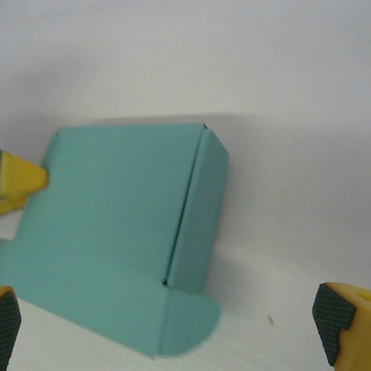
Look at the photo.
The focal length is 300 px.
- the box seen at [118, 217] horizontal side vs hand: left
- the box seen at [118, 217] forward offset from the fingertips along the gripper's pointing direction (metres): 0.099
